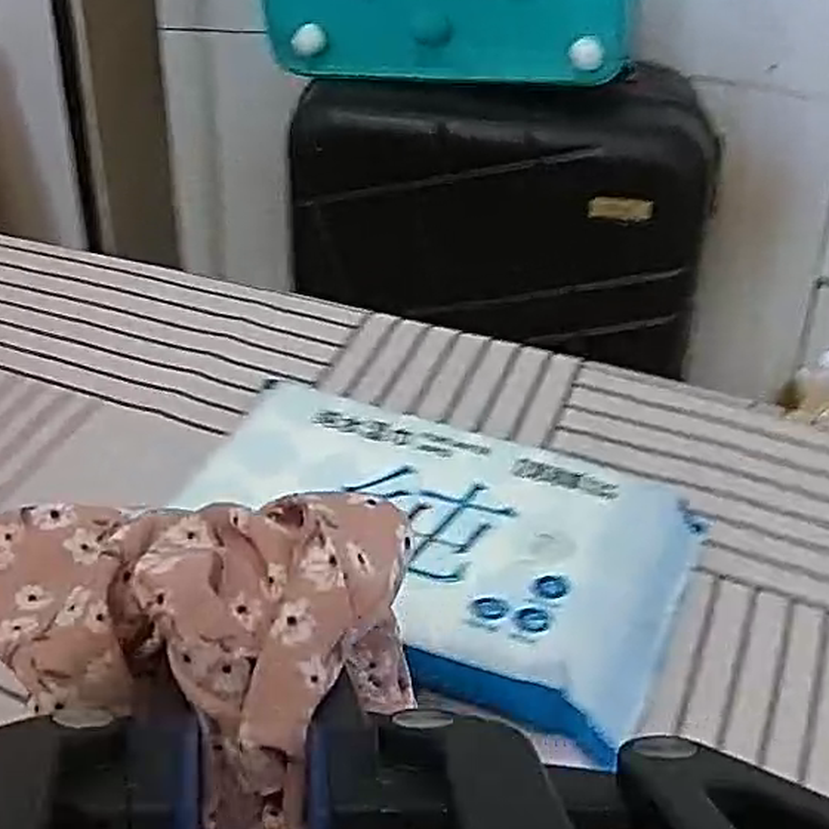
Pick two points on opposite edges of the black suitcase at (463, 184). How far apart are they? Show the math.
Actual size ≈ 34.5 cm
Edges: (288, 152), (704, 229)
Apparent size = √((704 - 288)² + (229 - 152)²) = 423 px
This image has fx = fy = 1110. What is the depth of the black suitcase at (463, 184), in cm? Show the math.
Distance = focal length × actual size / apparent size = 1110 × 34.5 / 423 = 90.5 cm
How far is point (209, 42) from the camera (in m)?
1.100
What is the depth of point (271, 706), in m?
0.121
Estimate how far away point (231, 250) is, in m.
1.249
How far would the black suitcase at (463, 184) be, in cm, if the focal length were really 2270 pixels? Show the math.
Distance = focal length × actual size / apparent size = 2270 × 34.5 / 423 = 185.1 cm
